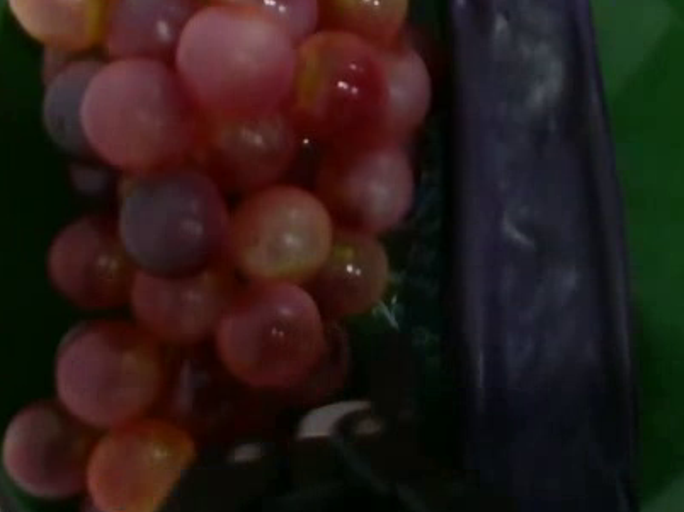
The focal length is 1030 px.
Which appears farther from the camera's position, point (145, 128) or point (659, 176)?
point (659, 176)

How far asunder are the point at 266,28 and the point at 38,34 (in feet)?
0.176

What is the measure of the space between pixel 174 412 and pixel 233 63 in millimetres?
69

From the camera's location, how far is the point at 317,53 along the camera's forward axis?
0.638ft

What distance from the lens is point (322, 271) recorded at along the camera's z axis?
206mm

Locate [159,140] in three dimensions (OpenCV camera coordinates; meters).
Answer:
(-0.033, -0.021, 0.191)

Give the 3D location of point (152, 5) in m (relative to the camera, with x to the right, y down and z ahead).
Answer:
(-0.036, -0.048, 0.200)

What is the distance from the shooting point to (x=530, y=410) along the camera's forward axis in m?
0.198

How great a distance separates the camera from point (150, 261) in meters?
0.194

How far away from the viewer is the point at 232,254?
0.654 feet

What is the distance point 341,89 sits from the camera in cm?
19.4

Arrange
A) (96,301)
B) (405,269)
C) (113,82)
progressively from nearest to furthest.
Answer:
(113,82) → (96,301) → (405,269)

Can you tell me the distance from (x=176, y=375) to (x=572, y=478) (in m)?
0.080

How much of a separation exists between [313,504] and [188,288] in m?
0.076

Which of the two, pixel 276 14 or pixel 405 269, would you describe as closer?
pixel 276 14

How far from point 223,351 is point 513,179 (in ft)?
0.215

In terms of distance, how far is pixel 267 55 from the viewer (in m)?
0.186

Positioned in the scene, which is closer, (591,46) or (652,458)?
(591,46)

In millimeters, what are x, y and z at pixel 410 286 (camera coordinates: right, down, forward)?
(16, 7, 239)

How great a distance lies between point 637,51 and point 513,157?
54 mm

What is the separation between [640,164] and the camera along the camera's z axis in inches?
9.15

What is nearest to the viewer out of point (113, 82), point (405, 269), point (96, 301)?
point (113, 82)

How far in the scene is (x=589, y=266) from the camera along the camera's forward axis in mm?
199
